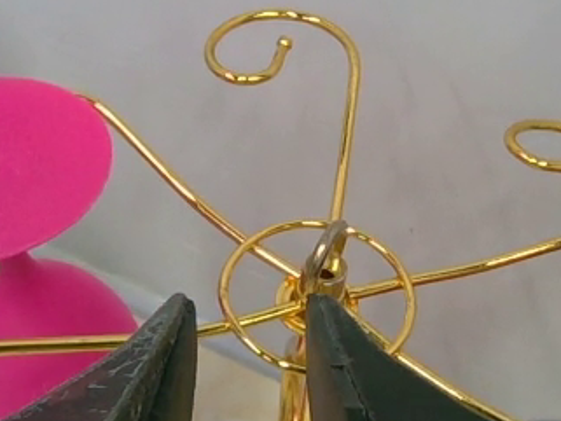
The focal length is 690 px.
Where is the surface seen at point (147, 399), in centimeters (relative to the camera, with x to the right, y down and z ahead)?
(-1.8, 2.6, 9.3)

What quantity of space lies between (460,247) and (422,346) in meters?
0.099

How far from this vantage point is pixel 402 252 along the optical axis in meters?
0.417

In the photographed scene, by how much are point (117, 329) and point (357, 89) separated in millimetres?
170

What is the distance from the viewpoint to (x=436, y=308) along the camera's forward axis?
43.4 centimetres

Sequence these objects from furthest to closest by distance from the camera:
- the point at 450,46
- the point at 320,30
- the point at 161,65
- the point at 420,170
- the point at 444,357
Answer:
1. the point at 444,357
2. the point at 161,65
3. the point at 420,170
4. the point at 320,30
5. the point at 450,46

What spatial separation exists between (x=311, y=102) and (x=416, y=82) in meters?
0.061

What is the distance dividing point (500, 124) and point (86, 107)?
20.5 cm

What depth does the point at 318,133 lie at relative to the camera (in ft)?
1.261

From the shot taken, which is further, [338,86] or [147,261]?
[147,261]

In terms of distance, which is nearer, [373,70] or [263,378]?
[373,70]

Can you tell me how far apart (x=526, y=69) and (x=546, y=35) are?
0.019m

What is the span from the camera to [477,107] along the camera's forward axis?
0.329 metres

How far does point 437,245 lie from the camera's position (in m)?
0.400

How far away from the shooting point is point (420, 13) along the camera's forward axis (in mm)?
309

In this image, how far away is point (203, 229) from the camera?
487mm

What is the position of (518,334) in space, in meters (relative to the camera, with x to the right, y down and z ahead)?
(0.145, 0.076, 0.417)

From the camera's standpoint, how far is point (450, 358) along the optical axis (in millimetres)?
459

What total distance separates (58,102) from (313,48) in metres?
0.168

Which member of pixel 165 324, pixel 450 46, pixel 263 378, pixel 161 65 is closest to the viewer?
pixel 165 324

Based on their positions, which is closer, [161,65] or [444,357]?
[161,65]

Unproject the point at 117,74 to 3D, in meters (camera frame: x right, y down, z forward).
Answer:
(-0.100, -0.084, 0.421)

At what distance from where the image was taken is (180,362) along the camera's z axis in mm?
121
